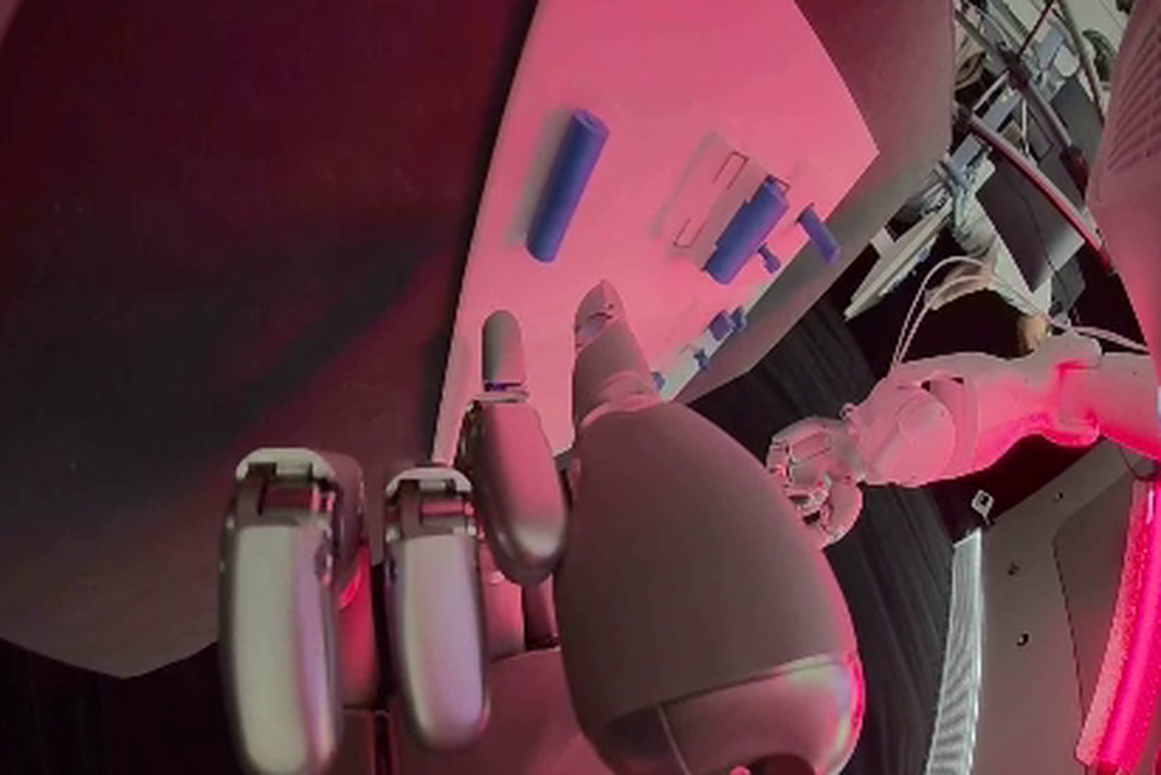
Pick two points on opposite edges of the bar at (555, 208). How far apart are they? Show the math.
Physical span ≈ 5.0 cm
Edge pixels: (535, 259), (592, 117)
Span in pixels = sqrt((592 - 535)^2 + (259 - 117)^2) = 153 px
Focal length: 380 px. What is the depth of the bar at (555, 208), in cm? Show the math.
Depth = focal length * physical span / span in pixels = 380 * 5.0 / 153 = 12.4 cm
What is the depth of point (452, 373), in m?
0.199
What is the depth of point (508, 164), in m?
0.122
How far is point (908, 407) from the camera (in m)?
0.302
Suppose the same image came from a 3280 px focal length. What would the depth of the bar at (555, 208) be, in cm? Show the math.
Depth = focal length * physical span / span in pixels = 3280 * 5.0 / 153 = 107.2 cm
